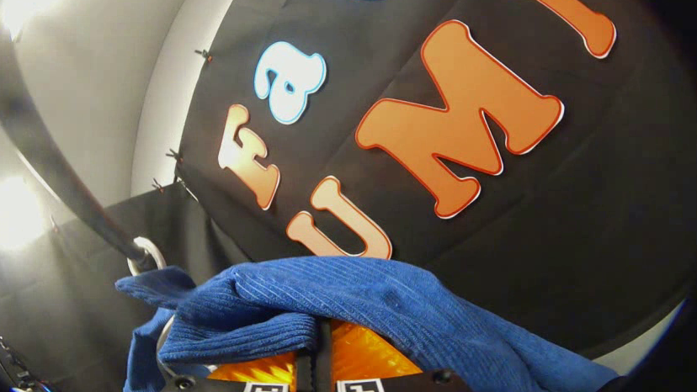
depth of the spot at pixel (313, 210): 75.8 cm
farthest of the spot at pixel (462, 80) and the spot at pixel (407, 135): the spot at pixel (407, 135)
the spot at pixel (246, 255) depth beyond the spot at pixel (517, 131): 49.6 cm
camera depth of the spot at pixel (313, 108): 65.3 cm
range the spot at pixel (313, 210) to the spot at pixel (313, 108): 31.8 cm
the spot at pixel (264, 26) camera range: 64.1 cm
